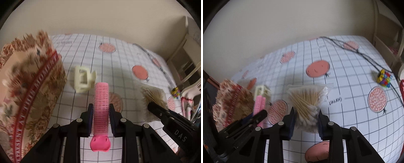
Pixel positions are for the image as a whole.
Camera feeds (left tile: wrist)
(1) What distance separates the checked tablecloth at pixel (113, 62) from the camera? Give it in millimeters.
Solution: Around 210 millimeters.
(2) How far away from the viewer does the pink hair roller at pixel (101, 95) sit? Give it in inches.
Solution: 4.7 inches.
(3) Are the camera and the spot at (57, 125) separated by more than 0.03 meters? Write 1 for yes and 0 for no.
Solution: 1
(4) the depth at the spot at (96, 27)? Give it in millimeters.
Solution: It's roughly 273 millimeters from the lens.
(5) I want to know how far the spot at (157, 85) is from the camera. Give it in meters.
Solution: Roughly 0.199 meters from the viewpoint.
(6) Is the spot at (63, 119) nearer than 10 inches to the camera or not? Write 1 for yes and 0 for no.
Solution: 1
